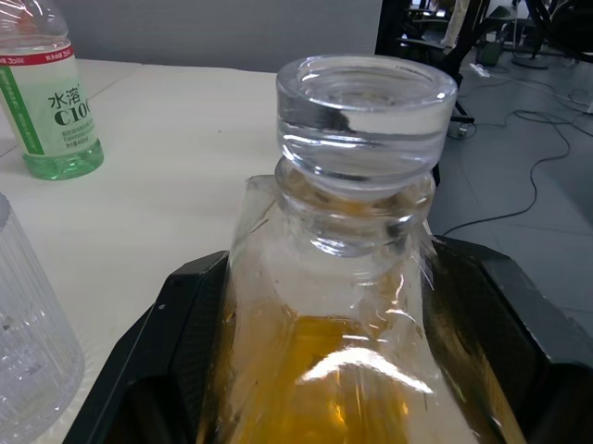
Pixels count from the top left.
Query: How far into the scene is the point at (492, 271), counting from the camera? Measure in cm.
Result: Roughly 6.9 centimetres from the viewpoint.
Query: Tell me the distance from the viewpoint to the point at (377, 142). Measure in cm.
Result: Somewhere near 6.6 centimetres.
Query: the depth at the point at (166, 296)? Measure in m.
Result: Looks like 0.069 metres.
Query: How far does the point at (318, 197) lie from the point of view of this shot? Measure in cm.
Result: Roughly 7.2 centimetres.
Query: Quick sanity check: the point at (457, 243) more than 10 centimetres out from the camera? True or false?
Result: False
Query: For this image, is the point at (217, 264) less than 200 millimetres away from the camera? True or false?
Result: True
